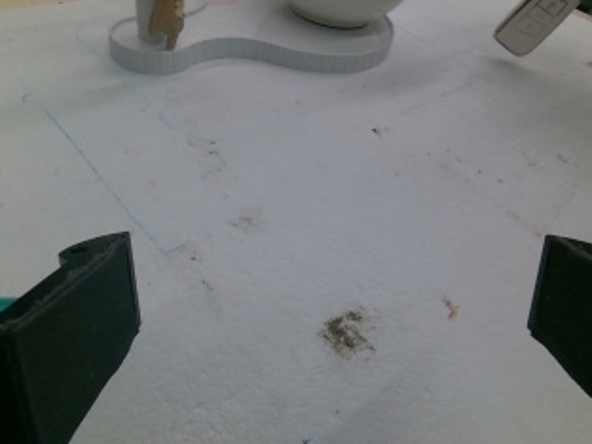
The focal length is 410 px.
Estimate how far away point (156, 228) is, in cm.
19.7
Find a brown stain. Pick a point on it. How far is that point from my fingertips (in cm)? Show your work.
Where the fingertips would meet: at (327, 255), depth: about 11.4 cm
Brown stain: at (348, 333), depth: about 17.9 cm
Forward = object depth - fingertip depth = 17.9 - 11.4 = 6.5 cm
Right of the fingertips: about 1.5 cm
Down from the fingertips: about 3.8 cm
Straight-line distance = sqrt(forward^2 + right^2 + down^2) = sqrt(6.5^2 + 1.5^2 + 3.8^2) = 7.7 cm
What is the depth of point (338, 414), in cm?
15.6
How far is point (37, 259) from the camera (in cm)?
17.6
